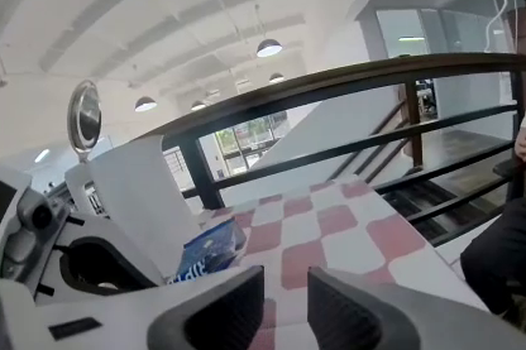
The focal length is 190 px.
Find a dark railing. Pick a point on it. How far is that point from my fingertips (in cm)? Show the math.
Where the fingertips would meet: pixel (275, 261), depth ≈ 10.7 cm
Dark railing: pixel (183, 132), depth ≈ 53.6 cm
Ahead = object depth - fingertip depth = 53.6 - 10.7 = 42.9 cm
Right of the fingertips ≈ -31.1 cm
Down from the fingertips ≈ -17.8 cm
Straight-line distance = √(ahead² + right² + down²) = √(42.9² + (-31.1)² + (-17.8)²) = 55.9 cm
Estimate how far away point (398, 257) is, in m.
0.207
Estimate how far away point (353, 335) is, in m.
0.062
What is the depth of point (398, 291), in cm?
6.7
